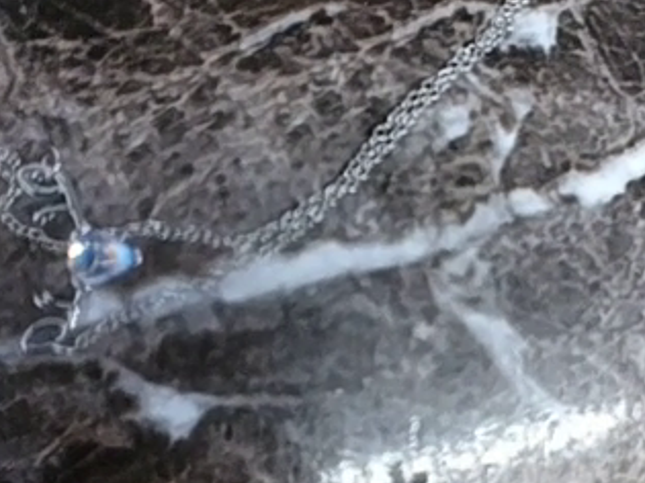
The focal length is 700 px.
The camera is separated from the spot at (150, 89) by 8cm.
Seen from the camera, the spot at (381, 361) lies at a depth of 9cm.
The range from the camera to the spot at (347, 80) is 9cm.
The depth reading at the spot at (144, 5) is 8cm.
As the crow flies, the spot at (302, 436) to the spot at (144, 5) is 6cm.
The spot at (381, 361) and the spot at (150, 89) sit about 5cm from each other.
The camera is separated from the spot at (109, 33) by 8cm.
